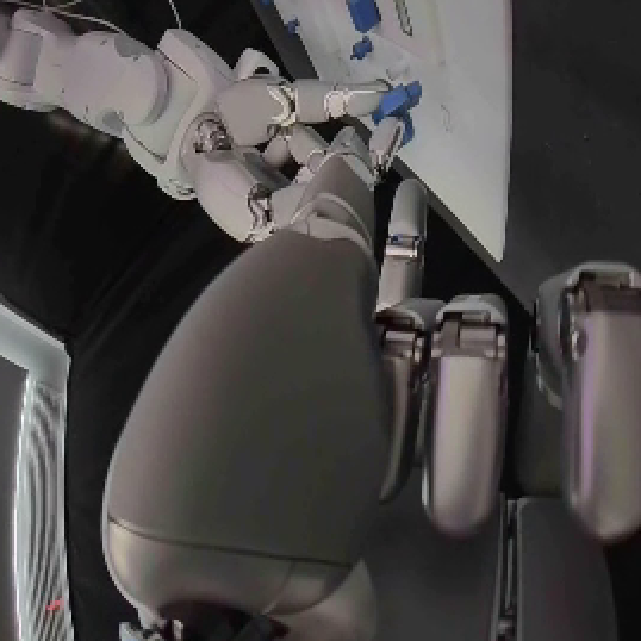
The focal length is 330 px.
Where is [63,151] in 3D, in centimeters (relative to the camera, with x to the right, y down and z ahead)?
(-92.9, -45.1, 88.0)

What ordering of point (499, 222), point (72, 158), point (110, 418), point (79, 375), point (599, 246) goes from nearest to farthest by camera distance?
point (599, 246) → point (499, 222) → point (72, 158) → point (110, 418) → point (79, 375)

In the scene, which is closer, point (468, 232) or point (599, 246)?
point (599, 246)

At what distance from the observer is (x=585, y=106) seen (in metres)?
0.103

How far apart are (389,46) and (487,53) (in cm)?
10.3

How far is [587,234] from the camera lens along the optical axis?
150mm

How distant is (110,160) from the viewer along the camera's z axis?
100.3 cm

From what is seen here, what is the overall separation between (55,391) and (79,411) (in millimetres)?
267

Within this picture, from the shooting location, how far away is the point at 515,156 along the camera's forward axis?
0.567ft

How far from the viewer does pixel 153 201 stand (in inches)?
47.30

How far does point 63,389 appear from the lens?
4.636 ft

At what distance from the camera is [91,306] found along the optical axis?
4.671 ft

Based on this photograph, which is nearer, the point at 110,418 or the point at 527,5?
the point at 527,5

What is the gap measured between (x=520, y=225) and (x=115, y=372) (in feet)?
4.714

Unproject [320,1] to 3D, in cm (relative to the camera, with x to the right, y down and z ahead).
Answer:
(-0.2, -24.6, 25.1)

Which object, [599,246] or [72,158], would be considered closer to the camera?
[599,246]

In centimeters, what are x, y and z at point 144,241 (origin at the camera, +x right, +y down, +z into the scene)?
(-79.3, -26.5, 131.5)

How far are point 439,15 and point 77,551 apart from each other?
5.695ft

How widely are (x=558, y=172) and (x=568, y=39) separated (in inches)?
2.74

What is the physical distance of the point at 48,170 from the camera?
894 mm

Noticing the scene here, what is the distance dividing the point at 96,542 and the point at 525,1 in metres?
1.593

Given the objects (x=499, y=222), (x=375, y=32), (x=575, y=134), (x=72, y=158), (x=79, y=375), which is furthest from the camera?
(x=79, y=375)

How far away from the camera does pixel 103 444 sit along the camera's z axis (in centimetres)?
114.5
